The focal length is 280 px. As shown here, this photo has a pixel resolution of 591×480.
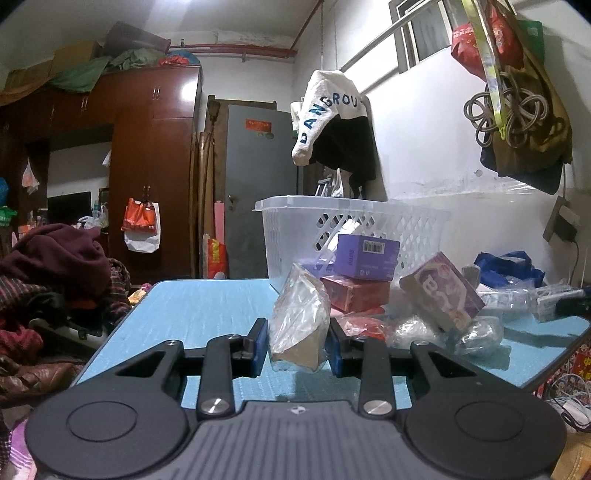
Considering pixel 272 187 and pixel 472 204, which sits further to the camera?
pixel 272 187

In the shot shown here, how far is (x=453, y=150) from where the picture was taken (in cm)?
90.9

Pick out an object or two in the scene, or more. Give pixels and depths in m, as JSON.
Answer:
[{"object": "blue table", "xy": [207, 310], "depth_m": 0.305}, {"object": "red box", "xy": [357, 294], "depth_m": 0.232}, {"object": "tilted purple-and-tan box", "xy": [441, 292], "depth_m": 0.207}, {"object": "white plastic basket", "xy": [296, 222], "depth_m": 0.311}, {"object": "garment", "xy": [332, 122], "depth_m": 1.301}, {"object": "purple box", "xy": [366, 257], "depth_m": 0.240}]

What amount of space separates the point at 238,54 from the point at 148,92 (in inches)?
50.99

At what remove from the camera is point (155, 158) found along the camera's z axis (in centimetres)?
209.1

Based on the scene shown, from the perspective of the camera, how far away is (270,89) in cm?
276.3

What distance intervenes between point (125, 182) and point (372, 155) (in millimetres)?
2043

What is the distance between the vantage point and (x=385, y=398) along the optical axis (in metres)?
0.064

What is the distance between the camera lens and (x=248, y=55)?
2581 millimetres

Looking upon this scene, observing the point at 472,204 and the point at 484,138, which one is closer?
the point at 484,138

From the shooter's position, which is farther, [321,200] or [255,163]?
[255,163]

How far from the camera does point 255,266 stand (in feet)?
9.304

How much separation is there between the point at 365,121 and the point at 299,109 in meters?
0.426

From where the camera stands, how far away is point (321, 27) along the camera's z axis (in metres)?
1.881

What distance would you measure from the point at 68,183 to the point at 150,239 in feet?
4.806

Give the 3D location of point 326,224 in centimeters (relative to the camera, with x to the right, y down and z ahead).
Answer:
(3.7, -4.3, 31.2)

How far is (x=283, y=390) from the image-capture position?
0.536 ft

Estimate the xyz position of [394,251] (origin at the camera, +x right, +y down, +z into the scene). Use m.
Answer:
(0.096, -0.010, 0.252)
